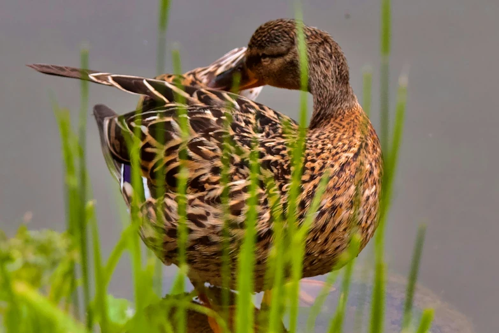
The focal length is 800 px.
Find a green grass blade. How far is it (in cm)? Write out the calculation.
Location: (297, 171)
Edge pixels: (292, 332), (300, 6)
Apparent size = √((300 - 292)² + (332 - 6)²) = 326 px
Real size ≈ 26.0 cm
Distance = focal length · real size / apparent size = 800 · 26.0 / 326 = 63.8 cm
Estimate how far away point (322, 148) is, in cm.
91.4
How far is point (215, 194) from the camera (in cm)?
89.1
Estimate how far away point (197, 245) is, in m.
0.882
